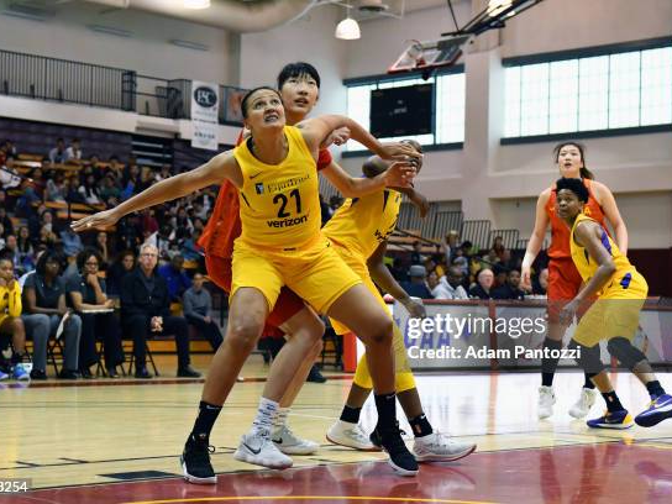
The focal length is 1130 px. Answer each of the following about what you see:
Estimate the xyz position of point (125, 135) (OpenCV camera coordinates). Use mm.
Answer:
(-4931, -2733, 26359)

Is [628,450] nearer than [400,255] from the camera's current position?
Yes

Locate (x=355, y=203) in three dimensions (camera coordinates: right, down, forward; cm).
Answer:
(11, -27, 624)

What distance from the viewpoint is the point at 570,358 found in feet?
39.3

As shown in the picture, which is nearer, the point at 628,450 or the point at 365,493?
the point at 365,493

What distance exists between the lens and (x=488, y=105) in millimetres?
27350

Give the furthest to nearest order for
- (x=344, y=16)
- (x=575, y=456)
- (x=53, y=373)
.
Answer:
(x=344, y=16) > (x=53, y=373) > (x=575, y=456)

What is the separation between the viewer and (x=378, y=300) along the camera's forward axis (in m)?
5.49

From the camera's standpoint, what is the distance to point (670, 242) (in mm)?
25231

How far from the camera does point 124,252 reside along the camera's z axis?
13.8 metres

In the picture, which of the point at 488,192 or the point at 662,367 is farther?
the point at 488,192

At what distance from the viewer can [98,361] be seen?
13.1 metres

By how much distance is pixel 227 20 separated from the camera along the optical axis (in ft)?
87.7

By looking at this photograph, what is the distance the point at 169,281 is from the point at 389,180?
10.6 m

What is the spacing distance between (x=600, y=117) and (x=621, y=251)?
19159 mm

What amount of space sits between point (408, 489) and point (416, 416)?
3.33 feet

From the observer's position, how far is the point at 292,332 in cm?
556

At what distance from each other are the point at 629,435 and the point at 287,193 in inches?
128

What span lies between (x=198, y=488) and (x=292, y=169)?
148cm

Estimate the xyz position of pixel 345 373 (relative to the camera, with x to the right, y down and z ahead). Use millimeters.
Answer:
(123, 1614, 14963)

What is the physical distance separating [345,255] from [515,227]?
22.0 metres

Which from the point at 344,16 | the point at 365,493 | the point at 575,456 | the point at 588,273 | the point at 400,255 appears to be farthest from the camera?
the point at 344,16

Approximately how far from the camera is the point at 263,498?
14.6 feet
